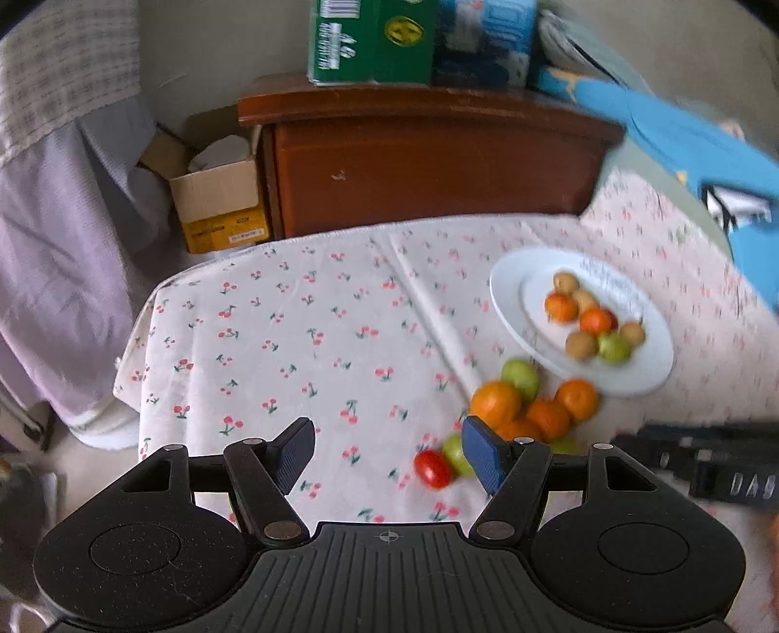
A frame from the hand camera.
Q: Judging by the photo, is the cardboard box at (220, 207) more to the left or more to the right than the red cherry tomato at (431, 467)?
(a) left
(b) right
A: a
Q: To get the white plate at (520, 280) over to the green carton at (361, 40), would it have to go right or left in the image?
(a) right
(b) left
A: b
Q: is the green carton at (361, 40) down or up from the cardboard box at (220, 207) in the photo? pick one
(a) up
(b) down
A: a
Q: The red cherry tomato at (431, 467) is where the white plate at (520, 280) needs to go. Does it have to move closer to the camera or farther from the camera?
(a) closer
(b) farther
A: a
Q: With the camera as the reference point, is the red cherry tomato at (431, 467) farther or closer than the cardboard box at (220, 207)?
(a) farther
(b) closer
A: b
Q: Toward the green carton at (361, 40): does the cardboard box at (220, 207) go closer to the camera or farther from the camera?
(a) farther
(b) closer
A: b
